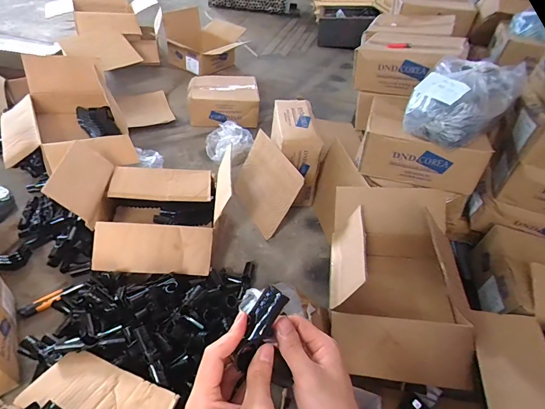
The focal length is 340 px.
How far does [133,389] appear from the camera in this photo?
0.654 meters

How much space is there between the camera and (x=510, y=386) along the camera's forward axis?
618 millimetres

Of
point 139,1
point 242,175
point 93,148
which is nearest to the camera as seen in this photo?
point 93,148

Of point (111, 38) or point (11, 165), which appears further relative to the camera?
point (111, 38)

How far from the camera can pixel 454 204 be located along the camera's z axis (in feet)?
3.155

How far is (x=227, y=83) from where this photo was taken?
1.689m

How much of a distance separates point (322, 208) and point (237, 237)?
34.9 cm

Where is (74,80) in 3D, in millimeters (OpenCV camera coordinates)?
(-817, -511, 1393)

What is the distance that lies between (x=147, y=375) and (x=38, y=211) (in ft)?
2.356

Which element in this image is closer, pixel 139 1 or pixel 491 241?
pixel 491 241

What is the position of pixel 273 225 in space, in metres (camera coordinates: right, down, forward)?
(0.003, 0.069, 1.126)

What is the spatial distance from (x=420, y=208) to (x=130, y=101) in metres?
1.641

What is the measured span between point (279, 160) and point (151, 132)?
779 millimetres

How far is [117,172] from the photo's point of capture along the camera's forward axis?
108.4cm

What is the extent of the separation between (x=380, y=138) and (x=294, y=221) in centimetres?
43.0

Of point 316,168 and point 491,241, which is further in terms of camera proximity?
point 316,168

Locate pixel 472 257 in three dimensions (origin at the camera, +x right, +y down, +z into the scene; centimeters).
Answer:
(59.3, 15.7, 99.7)

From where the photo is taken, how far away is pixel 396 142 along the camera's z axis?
0.902 metres

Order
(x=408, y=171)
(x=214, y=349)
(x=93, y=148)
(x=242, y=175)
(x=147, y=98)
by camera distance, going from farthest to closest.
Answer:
(x=147, y=98)
(x=242, y=175)
(x=93, y=148)
(x=408, y=171)
(x=214, y=349)

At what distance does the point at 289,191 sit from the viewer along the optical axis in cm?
108.0

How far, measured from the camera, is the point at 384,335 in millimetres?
759

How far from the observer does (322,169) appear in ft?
4.133

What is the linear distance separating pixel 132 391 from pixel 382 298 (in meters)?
0.624
